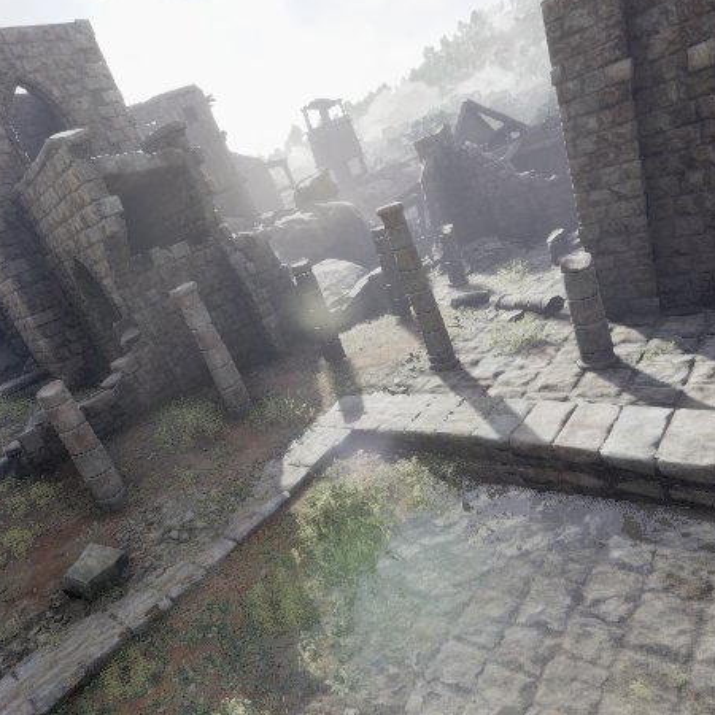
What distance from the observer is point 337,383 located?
12.5 m

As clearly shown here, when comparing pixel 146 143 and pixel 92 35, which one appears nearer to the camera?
pixel 146 143

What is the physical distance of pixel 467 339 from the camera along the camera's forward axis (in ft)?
44.7

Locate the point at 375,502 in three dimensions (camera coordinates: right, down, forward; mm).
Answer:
(301, 2445, 8472)

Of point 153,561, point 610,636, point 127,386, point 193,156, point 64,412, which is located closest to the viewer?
point 610,636

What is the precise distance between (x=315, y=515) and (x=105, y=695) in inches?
141

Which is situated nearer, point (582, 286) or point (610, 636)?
point (610, 636)

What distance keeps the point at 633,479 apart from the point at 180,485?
800 centimetres

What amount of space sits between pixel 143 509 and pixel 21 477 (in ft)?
11.6

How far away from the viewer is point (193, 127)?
101 feet

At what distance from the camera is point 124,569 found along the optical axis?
814cm

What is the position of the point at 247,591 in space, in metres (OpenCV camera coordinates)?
(-1.58, 3.36, 7.14)

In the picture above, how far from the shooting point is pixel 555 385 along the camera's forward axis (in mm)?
9758

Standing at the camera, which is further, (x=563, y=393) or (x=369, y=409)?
(x=369, y=409)

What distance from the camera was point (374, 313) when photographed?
19.4 m

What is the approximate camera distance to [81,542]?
29.4ft

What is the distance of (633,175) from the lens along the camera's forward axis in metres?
10.3

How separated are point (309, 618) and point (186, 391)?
831cm

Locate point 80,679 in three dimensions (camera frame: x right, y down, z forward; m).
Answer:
(-3.62, 4.21, 6.40)

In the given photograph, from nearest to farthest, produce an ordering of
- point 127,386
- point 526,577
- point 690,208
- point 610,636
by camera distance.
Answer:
point 610,636, point 526,577, point 690,208, point 127,386

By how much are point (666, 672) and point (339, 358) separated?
417 inches

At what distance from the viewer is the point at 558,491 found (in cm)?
742

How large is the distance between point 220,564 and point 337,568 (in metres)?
1.96
